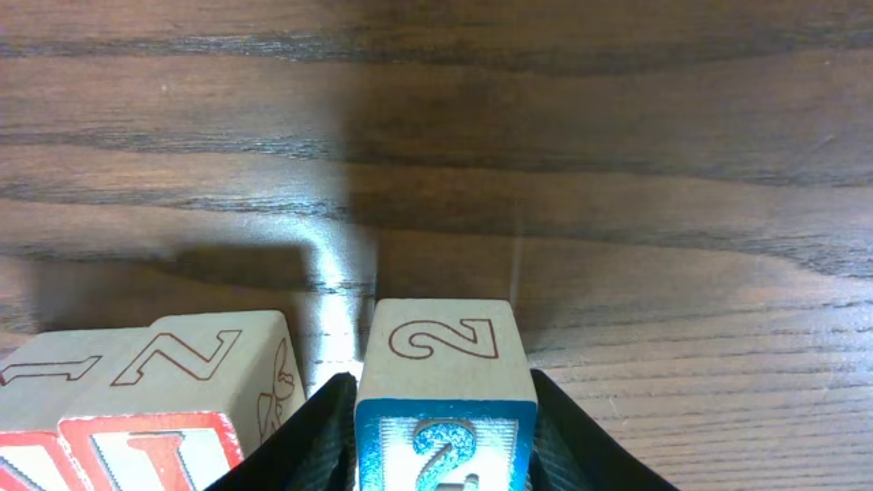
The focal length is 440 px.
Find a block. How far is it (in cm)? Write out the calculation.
Location: (446, 394)
Endpoints: (359, 395), (535, 395)
Span in the image = 535 − 359 = 176 px
Physical span ≈ 2.9 cm
Distance from the camera = focal length × physical span / span in the image = 440 × 2.9 / 176 = 7.2 cm
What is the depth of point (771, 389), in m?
0.108
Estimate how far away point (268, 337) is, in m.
0.091
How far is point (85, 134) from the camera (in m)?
0.083
